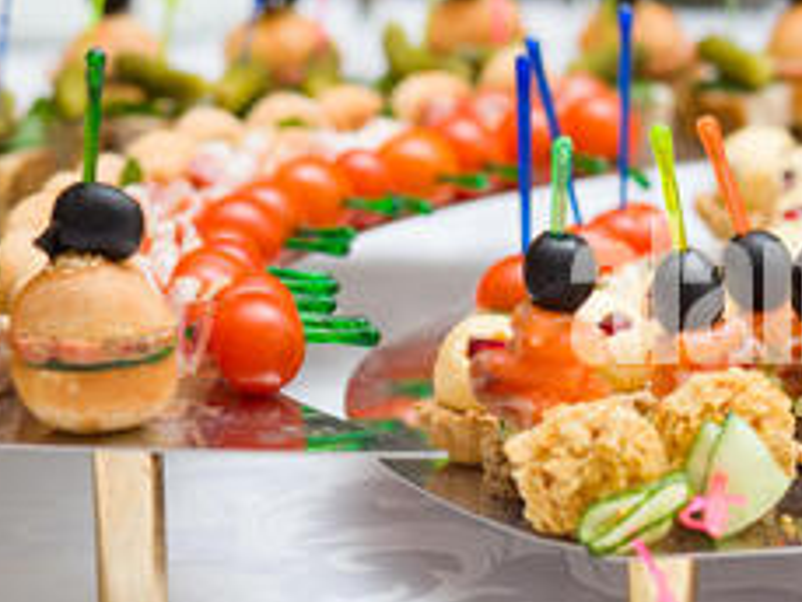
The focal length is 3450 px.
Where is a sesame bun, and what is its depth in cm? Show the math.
Pixel: (92, 330)
Edges: (64, 257), (120, 428)
Apparent size = sqrt((120 - 64)**2 + (428 - 257)**2) = 180 px
Real size ~ 4.6 cm
Depth = focal length * real size / apparent size = 3450 * 4.6 / 180 = 88.2 cm
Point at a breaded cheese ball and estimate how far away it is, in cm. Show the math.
Pixel: (583, 460)
Edges: (520, 491), (653, 425)
Apparent size = sqrt((653 - 520)**2 + (491 - 425)**2) = 148 px
Real size ~ 3.6 cm
Depth = focal length * real size / apparent size = 3450 * 3.6 / 148 = 83.9 cm
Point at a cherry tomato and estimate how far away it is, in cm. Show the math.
Pixel: (257, 341)
Edges: (243, 285), (267, 393)
Apparent size = sqrt((267 - 243)**2 + (393 - 285)**2) = 111 px
Real size ~ 3.0 cm
Depth = focal length * real size / apparent size = 3450 * 3.0 / 111 = 93.2 cm
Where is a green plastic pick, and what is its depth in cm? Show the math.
Pixel: (92, 117)
Edges: (89, 180), (96, 47)
Apparent size = sqrt((96 - 89)**2 + (180 - 47)**2) = 133 px
Real size ~ 3.4 cm
Depth = focal length * real size / apparent size = 3450 * 3.4 / 133 = 88.2 cm
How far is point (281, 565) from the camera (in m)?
0.923
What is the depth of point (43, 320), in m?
0.878
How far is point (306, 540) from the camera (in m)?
0.943
